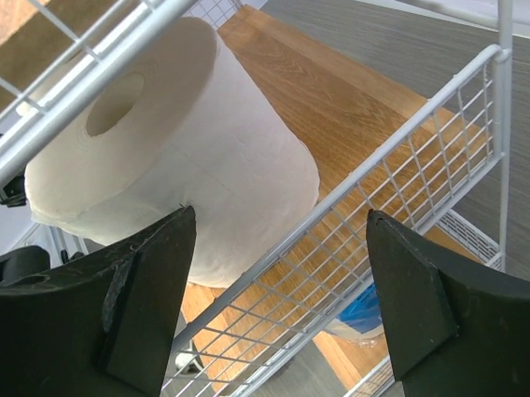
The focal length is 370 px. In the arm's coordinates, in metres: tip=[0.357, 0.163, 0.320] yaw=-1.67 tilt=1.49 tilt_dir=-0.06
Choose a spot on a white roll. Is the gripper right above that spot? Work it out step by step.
White roll: at (183, 131)
Where the gripper would land: (278, 216)
Gap right in the image ≈ -0.015 m
Gap up in the image ≈ 0.016 m
Image right, in the arm's axes = (cos(yaw), sin(yaw)) = (cos(-1.67), sin(-1.67)) = (-0.099, -0.995)
Image up, in the arm's axes = (-sin(yaw), cos(yaw)) = (0.995, -0.099)
Move = gap right × image right + gap up × image up = -0.015 × (-0.099, -0.995) + 0.016 × (0.995, -0.099) = (0.017, 0.013) m
Goal = tip + move = (0.357, 0.163) + (0.017, 0.013) = (0.374, 0.176) m
Length of the move = √(0.017² + 0.013²) = 0.021 m
Lined up (within 0.02 m)? 0.021 ≥ 0.02, so no
